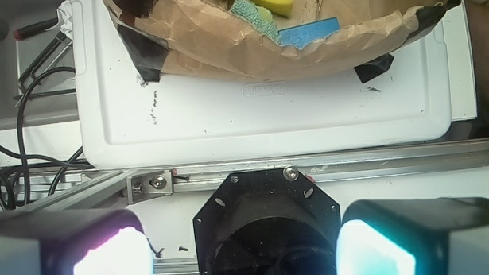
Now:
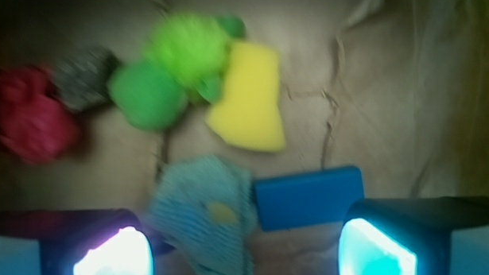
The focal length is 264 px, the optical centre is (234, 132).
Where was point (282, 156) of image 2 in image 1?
[292, 20]
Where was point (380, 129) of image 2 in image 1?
[348, 3]
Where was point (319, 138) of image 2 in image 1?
[312, 9]
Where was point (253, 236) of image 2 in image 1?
hidden
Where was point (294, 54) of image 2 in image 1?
out of view
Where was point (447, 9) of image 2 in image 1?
out of view
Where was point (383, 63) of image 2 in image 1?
out of view
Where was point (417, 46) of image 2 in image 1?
out of view
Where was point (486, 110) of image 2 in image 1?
out of view
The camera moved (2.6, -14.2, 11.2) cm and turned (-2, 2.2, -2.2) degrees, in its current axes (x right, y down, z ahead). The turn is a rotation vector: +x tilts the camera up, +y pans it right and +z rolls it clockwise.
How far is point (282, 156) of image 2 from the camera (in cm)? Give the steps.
Match in image 1: (292, 20)
Lens distortion: small
Corrected for the turn = (292, 20) rotated by (2, -2.2, 2.2) degrees = (287, 12)
Disparity in y = 12 - 156 = -144 px
Pixels from centre = 12 - 132 = -120 px
Depth = (focal length · move down - pixels from centre · move ahead) / disparity = (264 · (-14.2) - (-120) · 11.2) / (-144) = (-3748.8 - (-1344)) / (-144) = -2404.8 / (-144) = 16.7 cm
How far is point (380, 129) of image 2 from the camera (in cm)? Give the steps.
Match in image 1: (348, 3)
Lens distortion: too large to triangulate
Depth ≈ 16.0 cm
